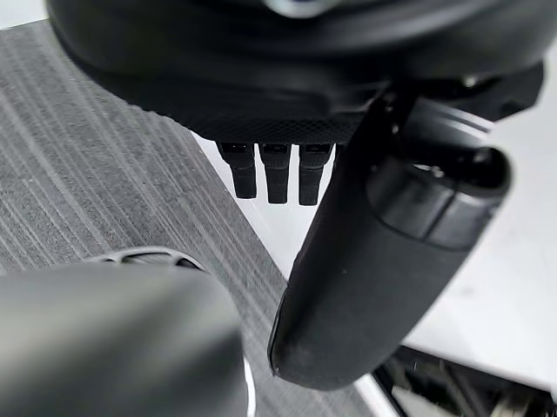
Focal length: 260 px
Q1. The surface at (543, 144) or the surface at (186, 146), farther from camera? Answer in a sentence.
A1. The surface at (186, 146) sits farther back.

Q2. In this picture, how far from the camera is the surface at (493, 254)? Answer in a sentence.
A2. It's 21.1 centimeters away.

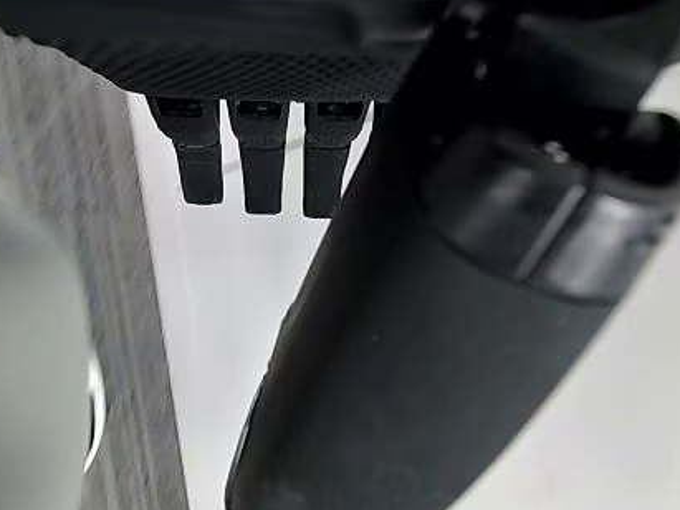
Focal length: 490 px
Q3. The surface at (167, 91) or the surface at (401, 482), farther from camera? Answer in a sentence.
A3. The surface at (167, 91) sits farther back.

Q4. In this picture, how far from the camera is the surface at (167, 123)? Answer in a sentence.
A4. It's 12.1 centimeters away.

